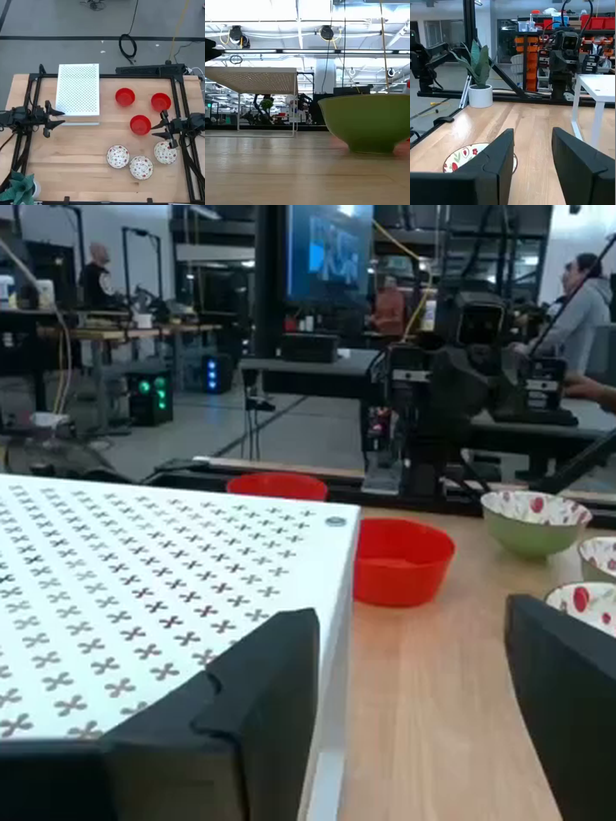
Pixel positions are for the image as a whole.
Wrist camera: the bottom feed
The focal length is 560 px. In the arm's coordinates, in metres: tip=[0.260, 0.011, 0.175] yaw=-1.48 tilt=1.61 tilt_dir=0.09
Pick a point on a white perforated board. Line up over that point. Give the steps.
White perforated board: at (61, 599)
Where the gripper would land: (389, 776)
Error right in the image ≈ -0.104 m
Error up in the image ≈ 0.063 m
Image right, in the arm's axes = (cos(yaw), sin(yaw)) = (cos(-1.48), sin(-1.48)) = (0.091, -0.996)
Image up, in the arm's axes = (-sin(yaw), cos(yaw)) = (0.996, 0.091)
Move = error right × image right + error up × image up = -0.104 × (0.091, -0.996) + 0.063 × (0.996, 0.091) = (0.053, 0.109) m
Goal = tip + move = (0.260, 0.011) + (0.053, 0.109) = (0.313, 0.120) m
Length of the move = √(0.053² + 0.109²) = 0.121 m
Already lined up (within 0.02 m)? 0.121 ≥ 0.02, so no
